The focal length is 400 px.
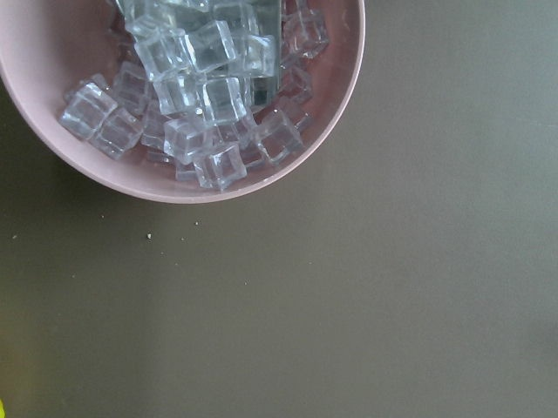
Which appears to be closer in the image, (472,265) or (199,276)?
(199,276)

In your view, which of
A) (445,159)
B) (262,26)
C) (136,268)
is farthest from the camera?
(445,159)

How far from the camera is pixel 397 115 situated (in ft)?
1.083

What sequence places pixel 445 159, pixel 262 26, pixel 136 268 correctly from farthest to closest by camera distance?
1. pixel 445 159
2. pixel 136 268
3. pixel 262 26

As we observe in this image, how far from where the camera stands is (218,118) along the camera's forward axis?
0.771ft

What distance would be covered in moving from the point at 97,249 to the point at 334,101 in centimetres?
20.9

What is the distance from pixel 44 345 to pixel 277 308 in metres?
0.181

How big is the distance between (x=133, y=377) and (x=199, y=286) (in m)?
0.087

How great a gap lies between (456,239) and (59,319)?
0.325 m

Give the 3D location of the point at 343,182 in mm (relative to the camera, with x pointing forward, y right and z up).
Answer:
(328, 52, 21)

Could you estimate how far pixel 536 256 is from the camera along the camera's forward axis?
35.0cm

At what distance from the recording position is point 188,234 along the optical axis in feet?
1.038

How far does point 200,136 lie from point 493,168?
251mm

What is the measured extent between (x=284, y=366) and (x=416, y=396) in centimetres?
11.8

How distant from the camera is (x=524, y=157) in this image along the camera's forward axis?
13.55 inches

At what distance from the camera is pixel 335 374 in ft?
1.099

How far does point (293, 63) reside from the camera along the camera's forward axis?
275 millimetres

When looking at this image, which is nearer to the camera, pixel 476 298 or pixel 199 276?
pixel 199 276

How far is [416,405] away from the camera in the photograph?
1.128 ft

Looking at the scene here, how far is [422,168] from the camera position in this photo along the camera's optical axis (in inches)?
13.17

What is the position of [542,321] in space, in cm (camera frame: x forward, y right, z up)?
(35.3, 23.1, -10.1)

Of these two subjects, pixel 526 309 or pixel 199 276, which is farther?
pixel 526 309

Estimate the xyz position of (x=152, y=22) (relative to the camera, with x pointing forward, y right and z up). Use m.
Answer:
(0.225, -0.072, 0.104)
